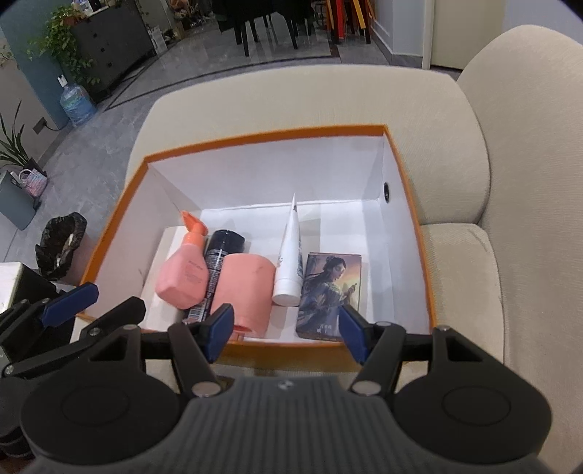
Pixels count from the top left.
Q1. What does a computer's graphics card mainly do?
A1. It processes and produces the images shown on the screen.

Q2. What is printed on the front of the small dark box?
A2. A picture of a dark-haired figure

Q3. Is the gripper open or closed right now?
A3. Open

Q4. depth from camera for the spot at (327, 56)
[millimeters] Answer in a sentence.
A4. I'd say 1521 millimeters.

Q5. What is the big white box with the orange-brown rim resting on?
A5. A cream padded seat

